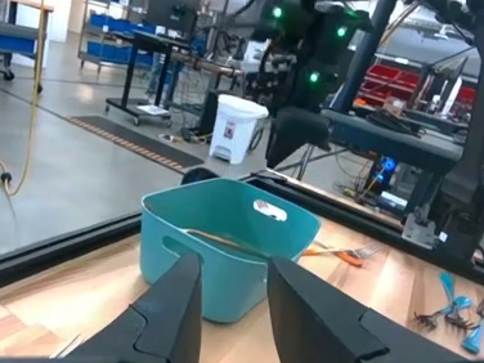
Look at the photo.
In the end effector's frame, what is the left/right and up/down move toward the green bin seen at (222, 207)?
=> 20 mm right and 143 mm down
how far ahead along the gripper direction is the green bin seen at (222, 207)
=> About 420 mm
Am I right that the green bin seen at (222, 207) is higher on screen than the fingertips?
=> Yes
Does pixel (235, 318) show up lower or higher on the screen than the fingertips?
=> Lower
